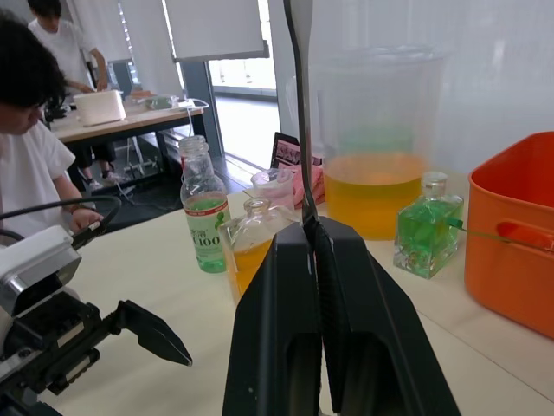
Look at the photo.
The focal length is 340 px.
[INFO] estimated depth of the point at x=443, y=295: 41.2 centimeters
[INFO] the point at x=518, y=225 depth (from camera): 32.2 centimeters
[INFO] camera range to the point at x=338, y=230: 8.2 centimeters
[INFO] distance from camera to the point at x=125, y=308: 29.2 centimeters
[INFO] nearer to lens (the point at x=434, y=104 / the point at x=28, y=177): The point at x=434, y=104
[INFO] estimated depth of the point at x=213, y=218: 48.5 centimeters
